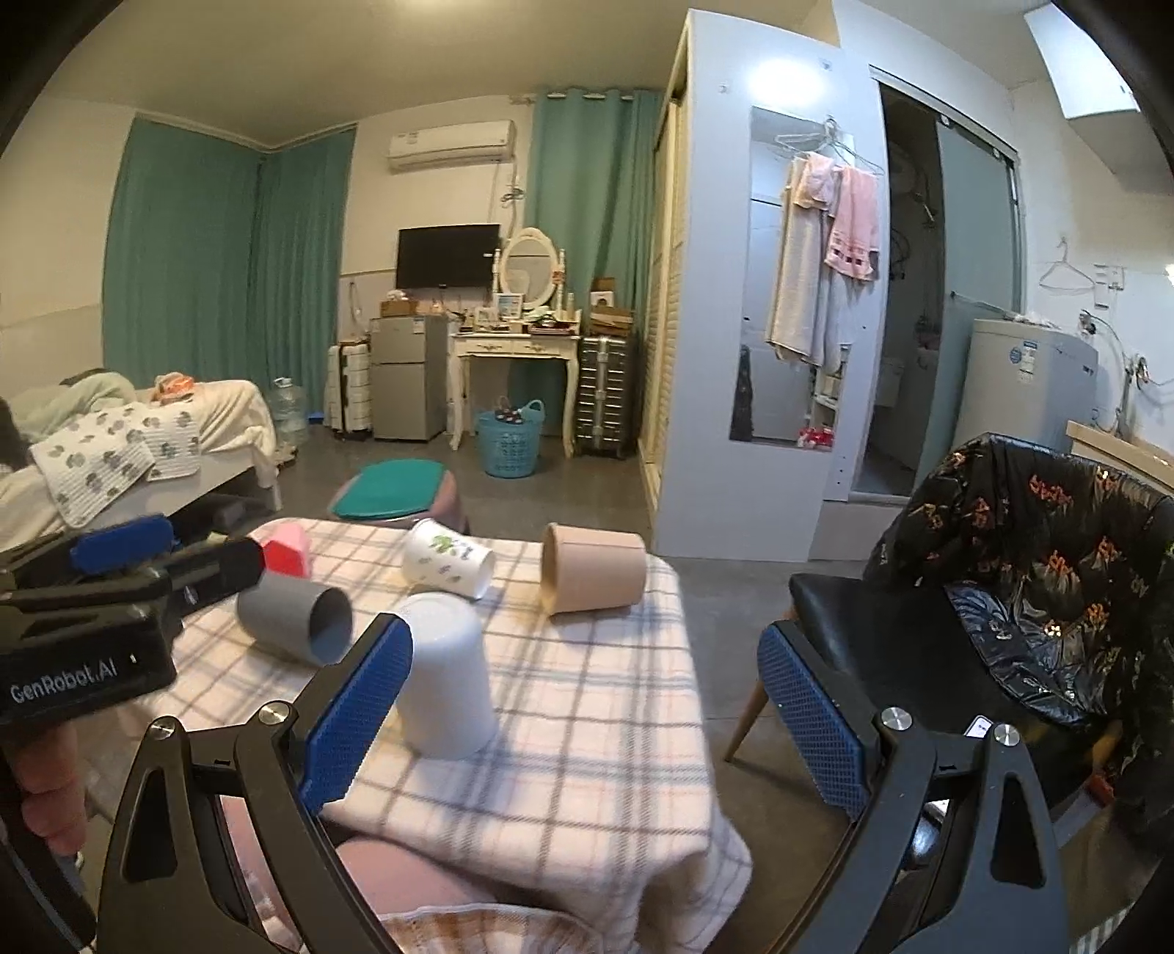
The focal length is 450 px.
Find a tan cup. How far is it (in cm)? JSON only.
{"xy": [588, 568], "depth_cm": 39.9}
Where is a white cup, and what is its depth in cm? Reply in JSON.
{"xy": [450, 561], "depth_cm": 42.2}
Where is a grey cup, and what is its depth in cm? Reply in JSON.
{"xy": [295, 617], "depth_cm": 29.7}
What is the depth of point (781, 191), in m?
1.139
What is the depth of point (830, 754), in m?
0.069
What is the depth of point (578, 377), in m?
2.481
